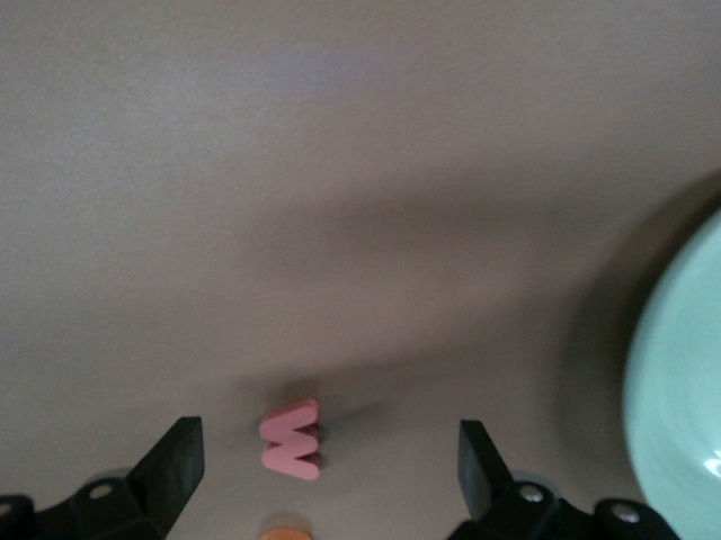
Is the gap between the fingertips and the green plate at (687, 383) smaller than 20 cm?
yes
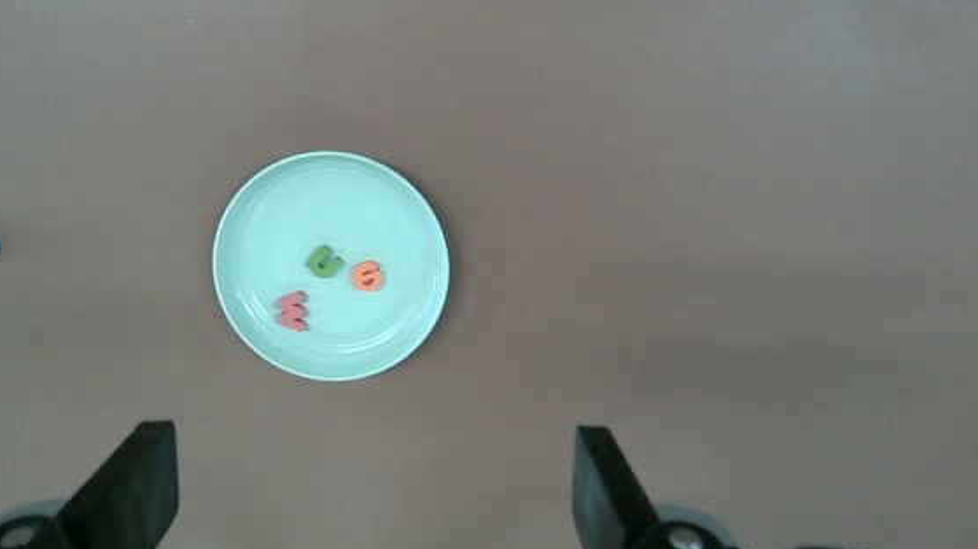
Is the gap between the fingertips and the green plate at (266, 228) smaller than 72 cm?
yes
